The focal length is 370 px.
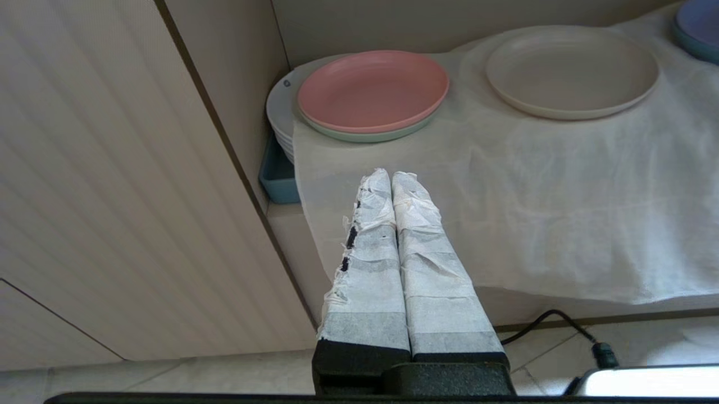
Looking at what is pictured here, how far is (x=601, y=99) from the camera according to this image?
0.43m

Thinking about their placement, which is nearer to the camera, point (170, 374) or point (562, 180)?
point (562, 180)

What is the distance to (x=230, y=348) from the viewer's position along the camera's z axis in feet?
2.23

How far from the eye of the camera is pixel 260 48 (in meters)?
0.52

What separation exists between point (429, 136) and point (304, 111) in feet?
0.52

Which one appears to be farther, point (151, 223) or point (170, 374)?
point (170, 374)

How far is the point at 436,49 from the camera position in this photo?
2.117ft

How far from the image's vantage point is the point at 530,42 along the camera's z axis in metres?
0.54

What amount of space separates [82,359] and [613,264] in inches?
37.29

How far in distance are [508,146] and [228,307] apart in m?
0.46

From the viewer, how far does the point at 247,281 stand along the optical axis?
52.0 cm

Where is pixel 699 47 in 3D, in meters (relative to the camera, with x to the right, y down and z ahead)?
(0.419, -0.196, 0.447)

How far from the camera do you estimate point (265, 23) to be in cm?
55.6

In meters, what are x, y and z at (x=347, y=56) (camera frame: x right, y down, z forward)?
(-0.018, -0.225, 0.545)

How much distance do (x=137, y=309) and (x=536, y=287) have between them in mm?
610

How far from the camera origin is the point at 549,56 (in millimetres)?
514

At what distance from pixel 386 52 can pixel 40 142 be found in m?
0.43

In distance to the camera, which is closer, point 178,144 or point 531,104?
point 178,144

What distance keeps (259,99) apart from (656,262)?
563mm

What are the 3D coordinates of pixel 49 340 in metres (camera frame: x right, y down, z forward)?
(-0.563, 0.243, 0.656)

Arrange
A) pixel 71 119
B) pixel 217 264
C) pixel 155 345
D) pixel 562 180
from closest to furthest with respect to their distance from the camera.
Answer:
pixel 71 119
pixel 562 180
pixel 217 264
pixel 155 345

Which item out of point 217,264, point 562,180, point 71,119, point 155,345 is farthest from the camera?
point 155,345

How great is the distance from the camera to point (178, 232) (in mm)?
444
